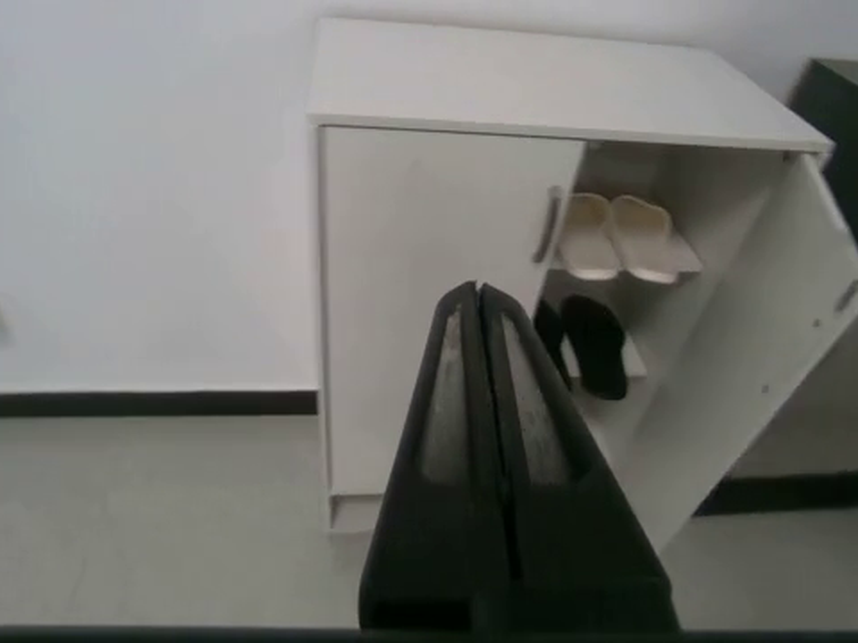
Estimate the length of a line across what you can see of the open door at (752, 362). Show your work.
Actual size ≈ 13.5 cm
Edges: (696, 331), (794, 386)
Apparent size = √((794 - 696)² + (386 - 331)²) = 112 px
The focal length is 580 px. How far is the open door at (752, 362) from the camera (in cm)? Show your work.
Depth = focal length × actual size / apparent size = 580 × 13.5 / 112 = 69.9 cm
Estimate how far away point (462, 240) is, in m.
0.585
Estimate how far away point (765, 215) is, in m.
0.632
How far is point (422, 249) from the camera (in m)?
0.586
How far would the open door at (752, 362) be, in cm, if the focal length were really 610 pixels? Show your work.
Depth = focal length × actual size / apparent size = 610 × 13.5 / 112 = 73.5 cm
